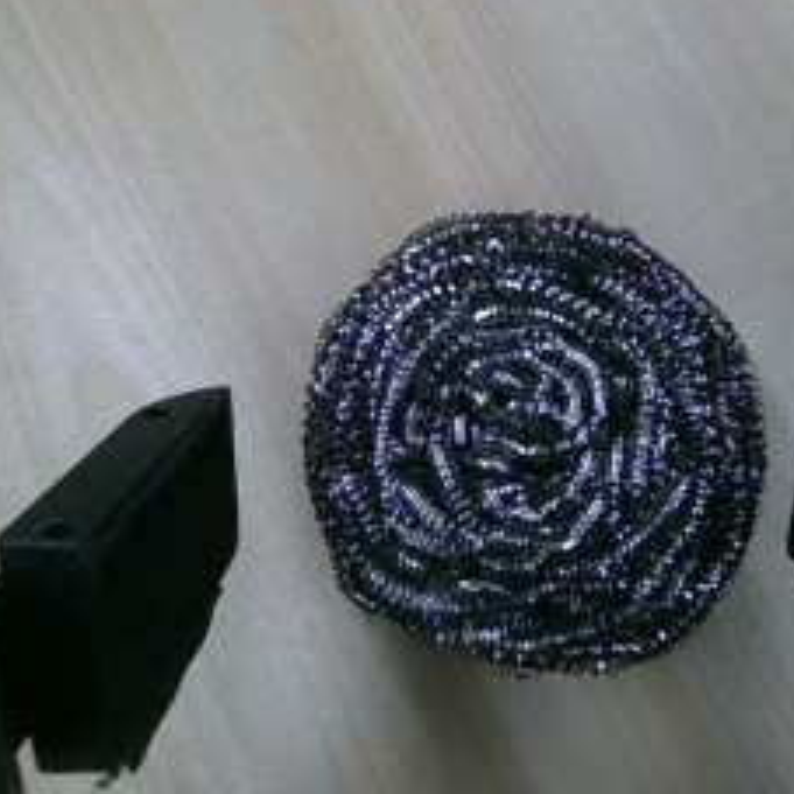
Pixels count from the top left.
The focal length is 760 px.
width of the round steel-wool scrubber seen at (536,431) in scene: 5.7 centimetres
